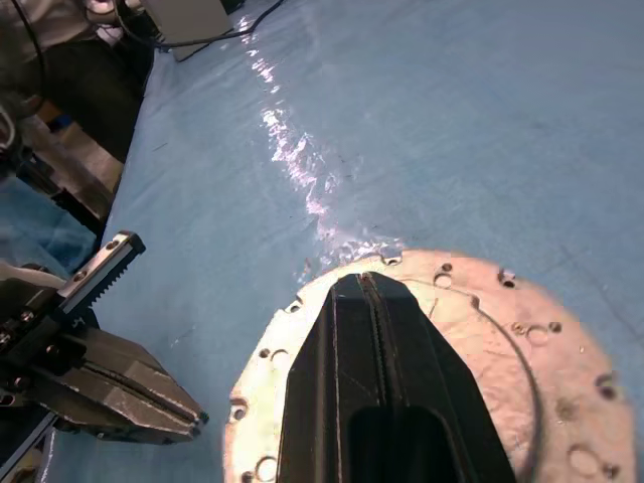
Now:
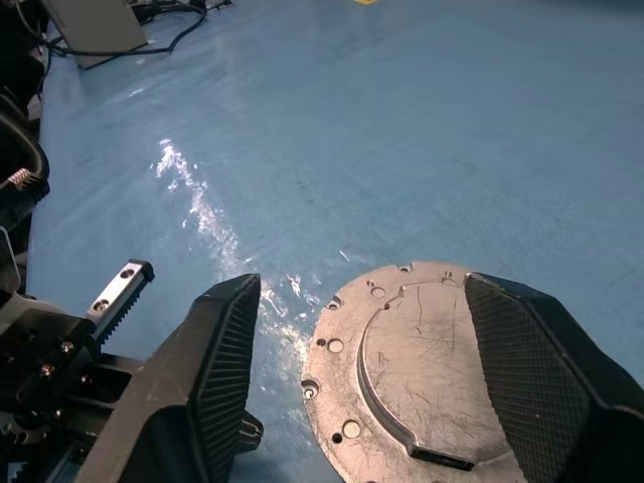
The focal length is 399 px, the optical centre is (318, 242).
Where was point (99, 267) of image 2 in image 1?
[149, 246]
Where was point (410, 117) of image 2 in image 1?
[479, 71]
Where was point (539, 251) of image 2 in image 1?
[627, 235]
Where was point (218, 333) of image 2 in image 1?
on the gripper
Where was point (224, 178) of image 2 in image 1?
[271, 155]
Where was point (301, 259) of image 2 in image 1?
[325, 241]
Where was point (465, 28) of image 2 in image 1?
out of view
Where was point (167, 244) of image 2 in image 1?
[207, 224]
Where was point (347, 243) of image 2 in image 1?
[377, 223]
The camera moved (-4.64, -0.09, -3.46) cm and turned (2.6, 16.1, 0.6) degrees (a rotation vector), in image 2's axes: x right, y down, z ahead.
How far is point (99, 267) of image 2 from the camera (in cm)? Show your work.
In image 1: (149, 246)
Lens distortion: small
Corrected for the turn = (149, 246) rotated by (-2.6, -16.1, -0.6) degrees = (-6, 269)
Disparity in x = -6 - 99 = -105 px
Pixels from centre = -6 - 318 = -324 px
Depth = (focal length * move right - pixels from centre * move ahead) / disparity = (399 * (-4.64) - (-324) * (-3.46)) / (-105) = (-1851.36 - 1121.04) / (-105) = -2972.4 / (-105) = 28.3 cm
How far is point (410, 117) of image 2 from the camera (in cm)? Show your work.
In image 1: (479, 71)
Lens distortion: small
Corrected for the turn = (479, 71) rotated by (-2.6, -16.1, -0.6) degrees = (356, 102)
Disparity in x = 356 - 410 = -54 px
Pixels from centre = 356 - 318 = 38 px
Depth = (focal length * move right - pixels from centre * move ahead) / disparity = (399 * (-4.64) - 38 * (-3.46)) / (-54) = (-1851.36 - (-131.48)) / (-54) = -1719.88 / (-54) = 31.8 cm
